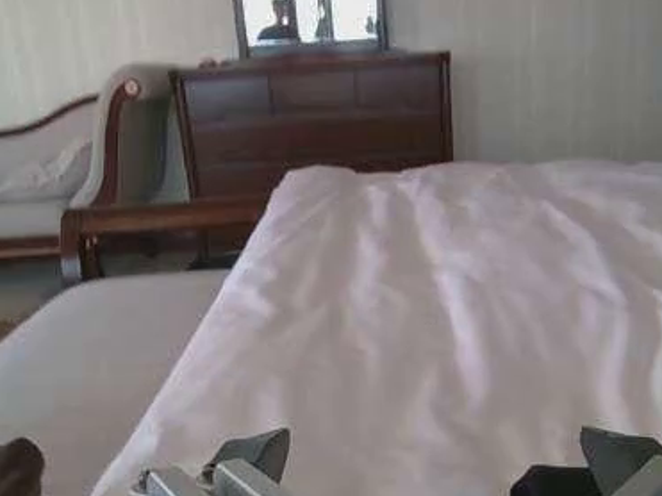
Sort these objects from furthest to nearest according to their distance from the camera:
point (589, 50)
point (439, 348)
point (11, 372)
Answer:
1. point (589, 50)
2. point (11, 372)
3. point (439, 348)

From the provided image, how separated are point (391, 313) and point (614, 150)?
316.5cm

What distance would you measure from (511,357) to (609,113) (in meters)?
3.214

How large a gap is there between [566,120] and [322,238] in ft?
9.214

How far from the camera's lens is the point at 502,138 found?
351.7cm

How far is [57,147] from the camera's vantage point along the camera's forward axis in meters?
3.350

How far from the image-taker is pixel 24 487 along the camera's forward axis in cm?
41.6

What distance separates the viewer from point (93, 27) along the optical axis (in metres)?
3.428

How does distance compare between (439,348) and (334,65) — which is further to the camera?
(334,65)

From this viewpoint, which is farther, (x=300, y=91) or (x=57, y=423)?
(x=300, y=91)

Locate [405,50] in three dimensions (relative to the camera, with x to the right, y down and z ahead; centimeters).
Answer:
(35.7, -92.1, 333.3)

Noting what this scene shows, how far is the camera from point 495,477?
444 millimetres

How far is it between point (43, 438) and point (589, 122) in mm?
3183

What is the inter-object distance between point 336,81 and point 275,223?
1.958 m

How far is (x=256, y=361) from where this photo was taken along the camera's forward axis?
0.590 m

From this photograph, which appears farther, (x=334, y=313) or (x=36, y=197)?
(x=36, y=197)

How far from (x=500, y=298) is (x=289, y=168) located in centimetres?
242.6

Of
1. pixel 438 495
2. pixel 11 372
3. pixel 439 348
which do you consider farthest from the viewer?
pixel 11 372

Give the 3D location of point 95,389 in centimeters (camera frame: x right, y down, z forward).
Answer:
(-33.9, 20.7, 104.7)

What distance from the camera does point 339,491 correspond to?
42.3 cm

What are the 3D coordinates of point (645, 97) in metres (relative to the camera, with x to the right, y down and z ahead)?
(1.576, -0.759, 3.438)

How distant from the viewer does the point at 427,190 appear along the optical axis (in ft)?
4.320

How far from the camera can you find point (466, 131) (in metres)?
3.512
